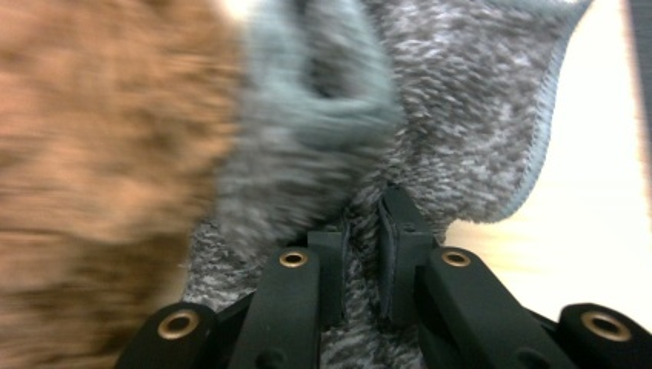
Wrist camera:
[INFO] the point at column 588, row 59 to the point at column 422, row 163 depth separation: 2.8 inches.
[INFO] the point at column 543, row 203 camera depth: 6.0 inches.
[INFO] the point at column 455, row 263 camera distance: 2.7 inches.
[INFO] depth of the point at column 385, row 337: 3.5 inches.
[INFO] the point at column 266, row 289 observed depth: 2.4 inches.
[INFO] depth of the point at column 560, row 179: 6.0 inches.
